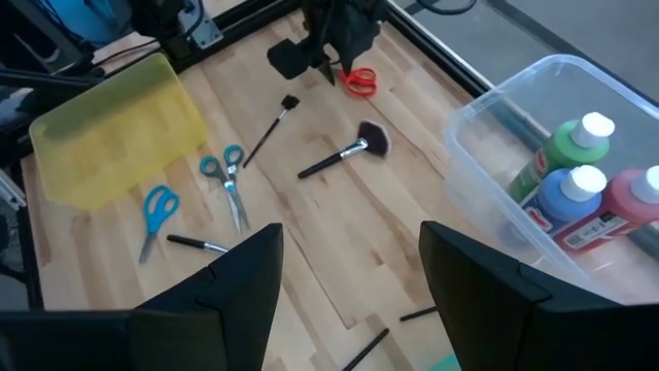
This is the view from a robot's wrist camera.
Q: To protect a centred gripper from the pink-red bottle located at x=628, y=210, on which side should a bumper pad go, right or left?
A: right
Q: If this image is rotated 90 degrees counterclockwise, would the blue paint bottle located at x=563, y=200 end up below or above the gripper?
A: above
